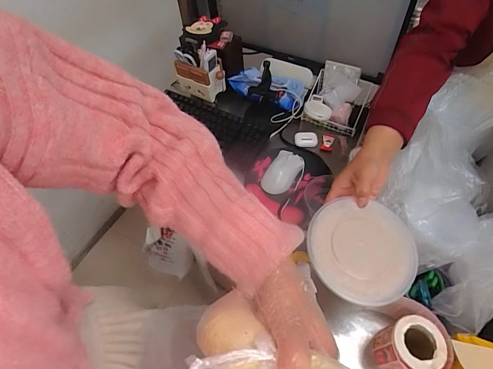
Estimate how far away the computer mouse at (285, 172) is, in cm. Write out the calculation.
Opposite edges: (296, 154), (267, 193)
Physical size ≈ 11.5 cm
Size in pixels = √((296 − 267)² + (193 − 154)²) = 49 px
Focal length ≈ 330 px
Distance = focal length × physical size / size in pixels = 330 × 11.5 / 49 = 77.4 cm
